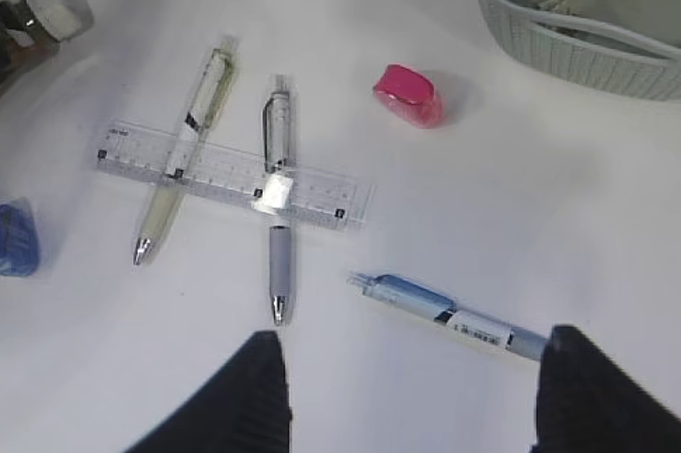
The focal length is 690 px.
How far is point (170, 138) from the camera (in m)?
0.417
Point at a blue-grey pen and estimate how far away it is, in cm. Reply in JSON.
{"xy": [391, 289], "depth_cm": 37.8}
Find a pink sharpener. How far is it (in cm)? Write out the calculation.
Pixel: (403, 90)
Edge pixels: (382, 76), (443, 117)
Span in pixels = √((443 - 382)² + (117 - 76)²) = 73 px
Real span ≈ 4.2 cm
Depth = focal length × real span / span in pixels = 690 × 4.2 / 73 = 39.7 cm
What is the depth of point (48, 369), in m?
0.398
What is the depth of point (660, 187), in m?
0.383
